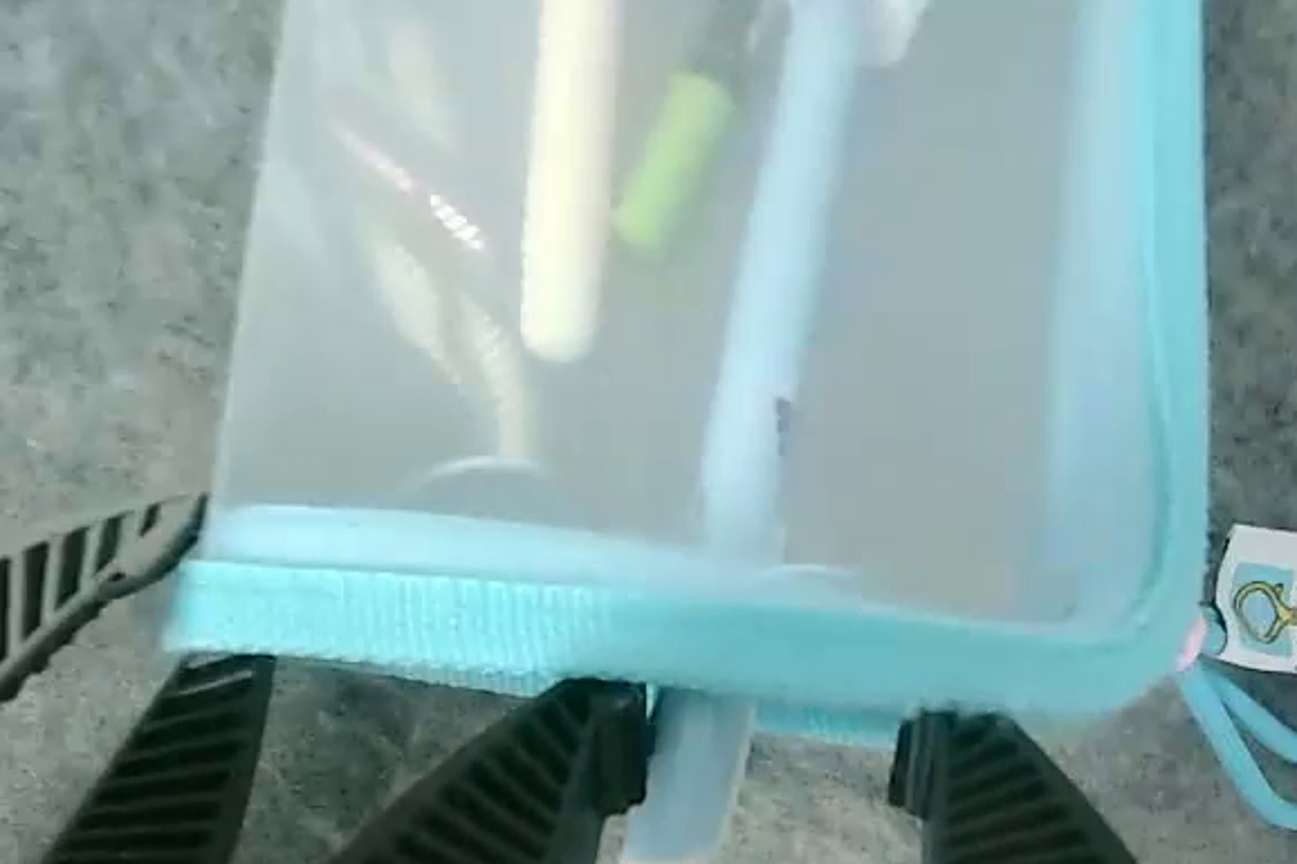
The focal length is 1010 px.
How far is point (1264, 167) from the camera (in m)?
0.20
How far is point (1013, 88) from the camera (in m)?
0.17
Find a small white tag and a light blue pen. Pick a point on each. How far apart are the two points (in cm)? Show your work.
Small white tag: pixel (1275, 600), depth ≈ 22.3 cm
Light blue pen: pixel (685, 820), depth ≈ 13.0 cm
Difference in the image plane ≈ 12.6 cm
Depth difference = 22.3 − 13.0 = 9.3 cm
Distance = √(difference in the image plane² + depth difference²) = √(12.6² + 9.3²) = 15.7 cm
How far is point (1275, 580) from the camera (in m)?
0.22
